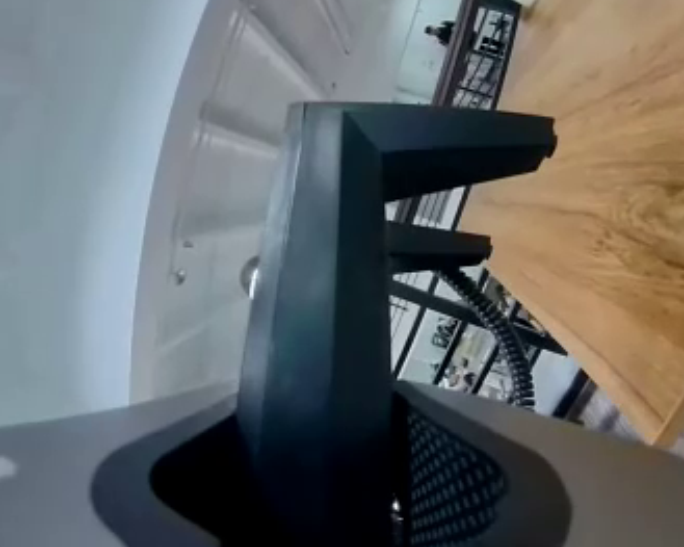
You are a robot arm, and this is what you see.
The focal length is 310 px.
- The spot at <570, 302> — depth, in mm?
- around 318 mm
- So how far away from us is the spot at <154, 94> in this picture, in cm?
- around 118.5 cm
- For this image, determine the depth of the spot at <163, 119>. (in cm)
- around 121.8 cm
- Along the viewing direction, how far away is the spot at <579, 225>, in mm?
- around 339 mm
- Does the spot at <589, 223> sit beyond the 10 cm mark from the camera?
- yes
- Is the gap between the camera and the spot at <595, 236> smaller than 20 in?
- yes
